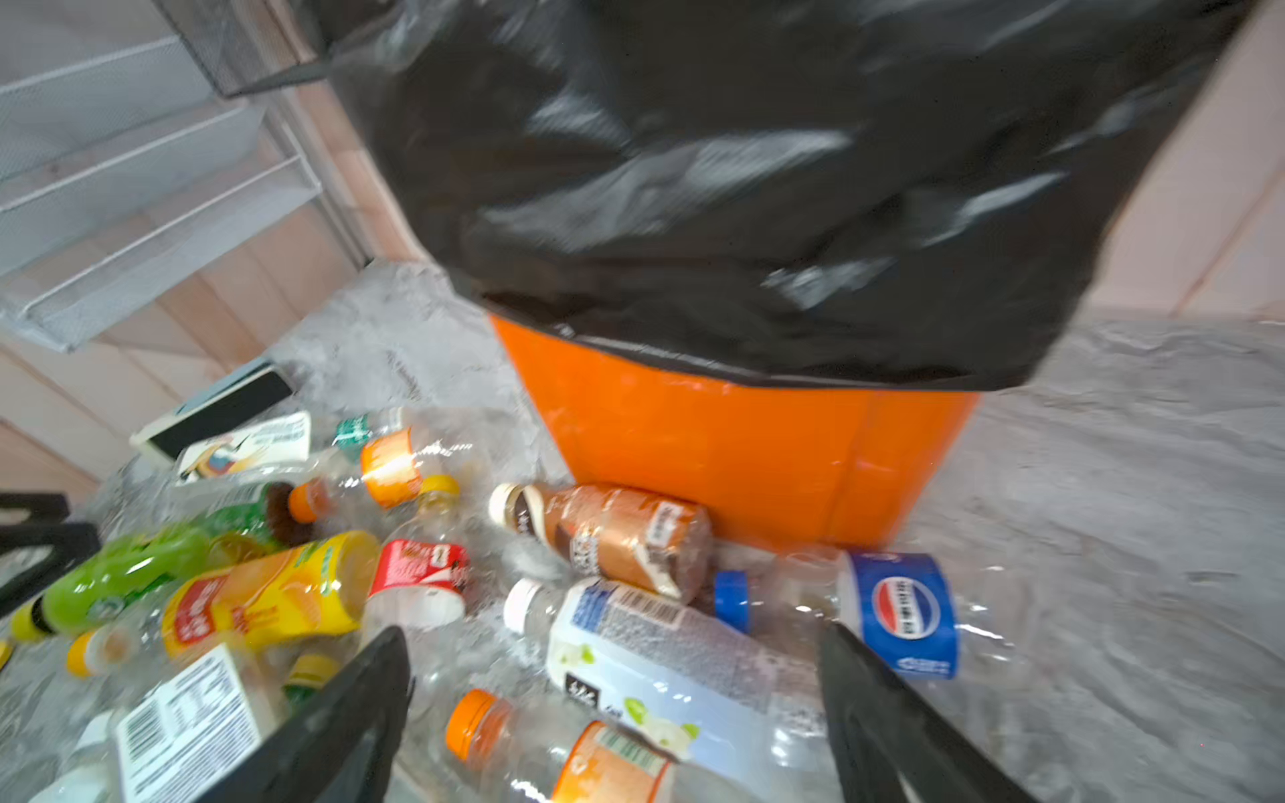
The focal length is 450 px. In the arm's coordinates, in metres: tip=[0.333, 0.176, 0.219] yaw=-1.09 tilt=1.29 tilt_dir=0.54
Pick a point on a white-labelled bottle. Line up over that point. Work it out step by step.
White-labelled bottle: at (660, 660)
Going straight down, the gripper lands at: (678, 781)
Error right in the image ~ -0.002 m
Error up in the image ~ 0.042 m
Image right, in the arm's axes = (cos(yaw), sin(yaw)) = (cos(-1.09), sin(-1.09)) = (0.462, -0.887)
Image up, in the arm's axes = (-sin(yaw), cos(yaw)) = (0.887, 0.462)
Move = error right * image right + error up * image up = -0.002 * (0.462, -0.887) + 0.042 * (0.887, 0.462) = (0.036, 0.021) m
New position = tip + move = (0.333, 0.176) + (0.036, 0.021) = (0.369, 0.197) m
Distance to move = sqrt(0.036**2 + 0.021**2) = 0.042 m
Lined up before moving (within 0.02 m)? 0.042 >= 0.02, so no
